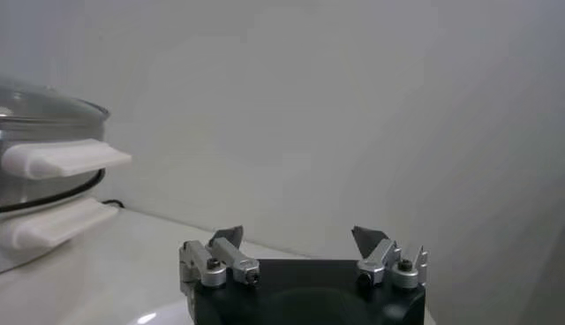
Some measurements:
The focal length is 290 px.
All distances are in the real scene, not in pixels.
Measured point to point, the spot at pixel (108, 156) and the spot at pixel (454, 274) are 0.592 m apart.
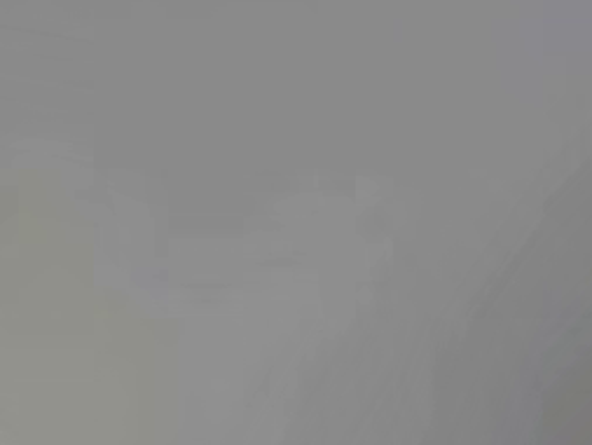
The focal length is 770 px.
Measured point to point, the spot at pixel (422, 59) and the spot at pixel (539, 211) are 0.129 m apart.
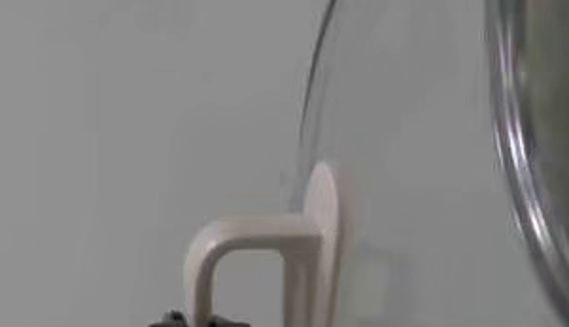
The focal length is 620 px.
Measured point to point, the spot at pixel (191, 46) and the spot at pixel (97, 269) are 0.211 m apart.
